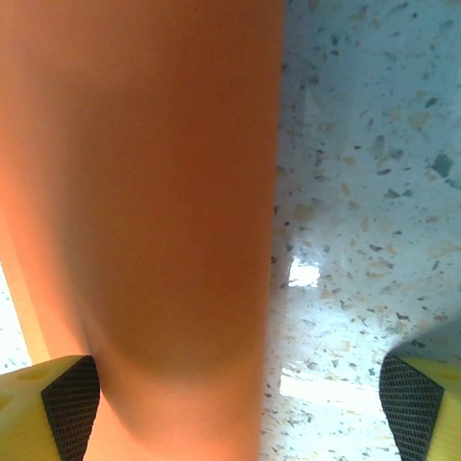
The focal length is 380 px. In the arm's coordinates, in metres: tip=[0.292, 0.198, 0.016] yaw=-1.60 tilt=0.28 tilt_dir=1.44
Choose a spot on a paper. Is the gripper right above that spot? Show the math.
Paper: pixel (119, 144)
Going straight down, the gripper lands at: (245, 364)
Error right in the image ≈ -0.024 m
Error up in the image ≈ 0.055 m
Image right, in the arm's axes = (cos(yaw), sin(yaw)) = (cos(-1.60), sin(-1.60)) = (-0.029, -1.000)
Image up, in the arm's axes = (-sin(yaw), cos(yaw)) = (1.000, -0.029)
Move = error right × image right + error up × image up = -0.024 × (-0.029, -1.000) + 0.055 × (1.000, -0.029) = (0.056, 0.022) m
Goal = tip + move = (0.292, 0.198) + (0.056, 0.022) = (0.348, 0.220) m
Distance to move = √(0.056² + 0.022²) = 0.060 m
Lined up (within 0.02 m)? 0.060 ≥ 0.02, so no
